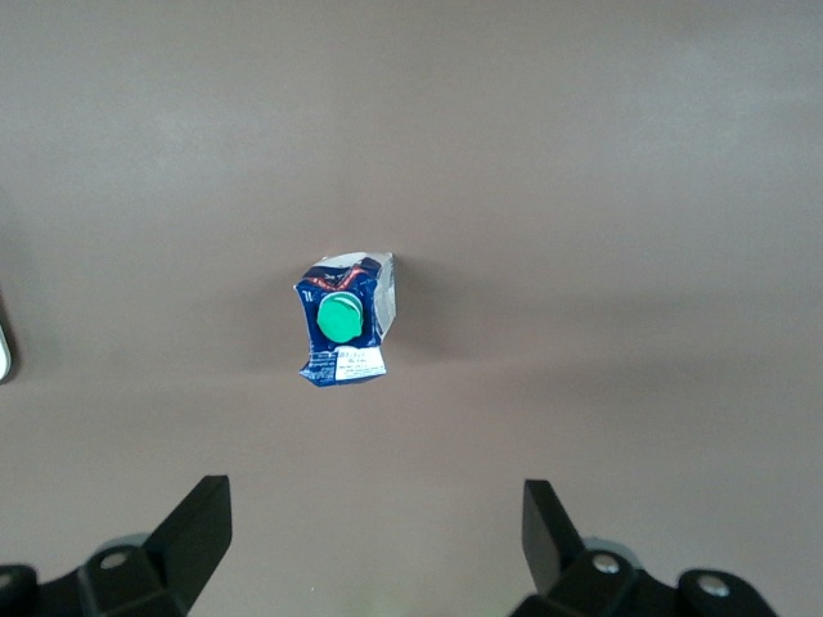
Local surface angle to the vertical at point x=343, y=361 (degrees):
80°
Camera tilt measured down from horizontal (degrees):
77°
